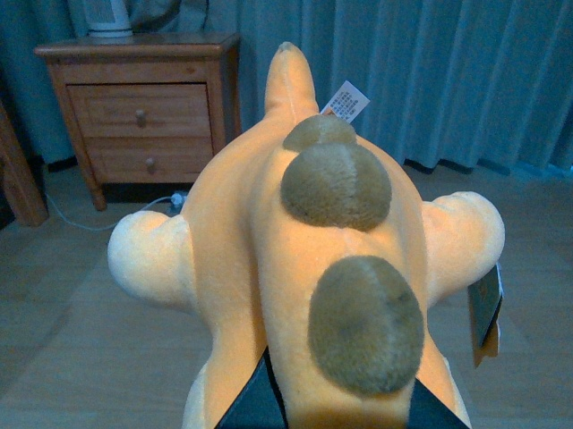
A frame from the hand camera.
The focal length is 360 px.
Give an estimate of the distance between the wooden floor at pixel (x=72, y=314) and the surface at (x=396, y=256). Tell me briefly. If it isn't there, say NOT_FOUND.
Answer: I get 91.4 centimetres.
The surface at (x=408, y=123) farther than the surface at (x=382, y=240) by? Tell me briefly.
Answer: Roughly 129.8 centimetres farther from the camera.
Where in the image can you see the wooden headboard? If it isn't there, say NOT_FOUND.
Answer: NOT_FOUND
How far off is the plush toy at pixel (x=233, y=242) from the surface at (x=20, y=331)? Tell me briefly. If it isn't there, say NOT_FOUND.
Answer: Best guess: 88.8 centimetres.
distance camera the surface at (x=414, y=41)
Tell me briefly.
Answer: Looks like 122.7 centimetres.
